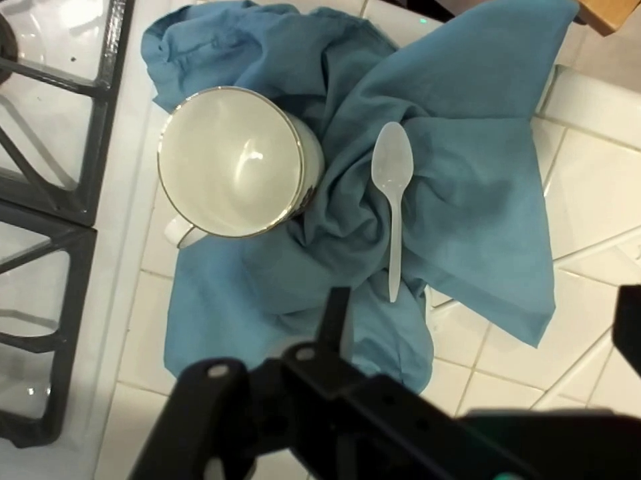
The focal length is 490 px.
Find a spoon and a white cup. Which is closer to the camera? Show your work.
Spoon: at (392, 165), depth ≈ 34.7 cm
White cup: at (238, 152), depth ≈ 30.8 cm
Compare the depths: 30.8 < 34.7
Closer: white cup
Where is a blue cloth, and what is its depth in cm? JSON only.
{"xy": [455, 85], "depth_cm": 36.5}
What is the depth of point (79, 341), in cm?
44.8
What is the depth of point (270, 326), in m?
0.405
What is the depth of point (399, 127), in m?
0.341
